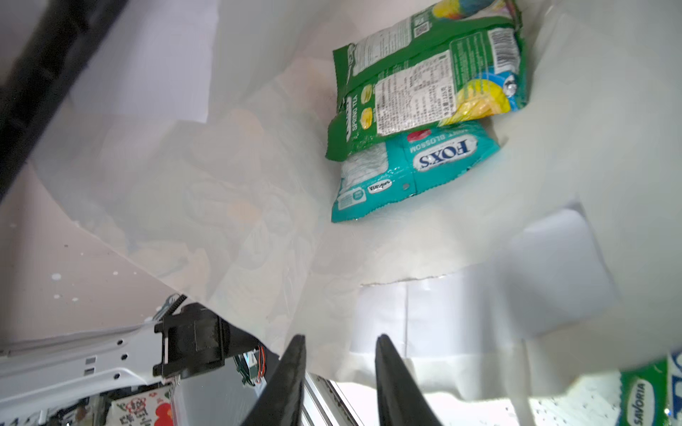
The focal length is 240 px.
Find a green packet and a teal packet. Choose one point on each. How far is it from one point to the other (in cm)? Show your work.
Green packet: pixel (439, 70), depth ≈ 17.2 cm
Teal packet: pixel (422, 158), depth ≈ 17.8 cm
Offset across the image ≈ 6.0 cm
Depth offset = 17.8 - 17.2 = 0.6 cm
Distance = √(offset across the image² + depth offset²) = √(6.0² + 0.6²) = 6.0 cm
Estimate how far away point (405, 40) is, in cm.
19.4
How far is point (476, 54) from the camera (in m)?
0.159
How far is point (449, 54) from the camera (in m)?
0.169
